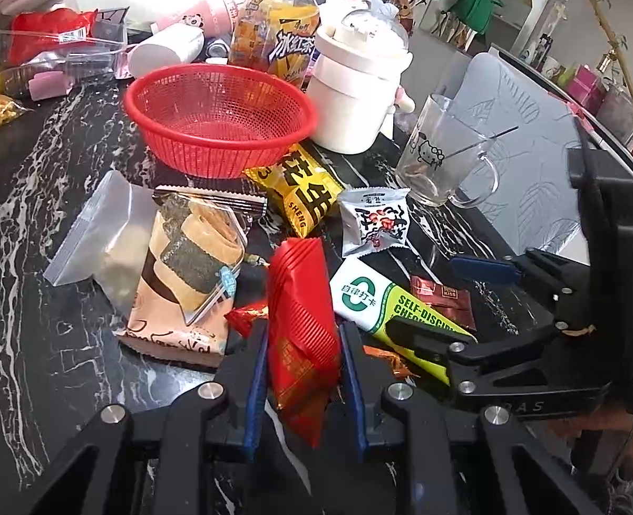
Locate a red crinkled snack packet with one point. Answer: x=300, y=337
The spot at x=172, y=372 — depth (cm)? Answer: 15.7
